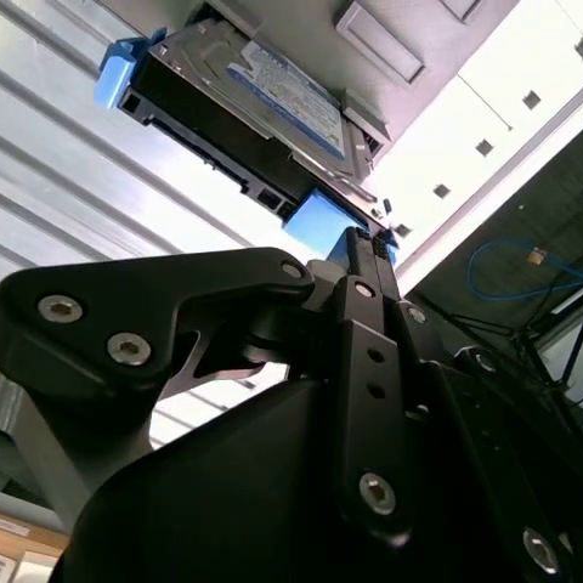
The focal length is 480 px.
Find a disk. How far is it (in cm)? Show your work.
Position in the image: (266, 90)
Edge pixels: (183, 30), (371, 168)
Size in the image = √((371 − 183)² + (168 − 30)²) = 233 px
Physical size ≈ 9.6 cm
Distance = focal length × physical size / size in the image = 480 × 9.6 / 233 = 19.8 cm
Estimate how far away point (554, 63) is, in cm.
29.4
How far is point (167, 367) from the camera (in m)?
0.074
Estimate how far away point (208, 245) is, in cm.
36.0
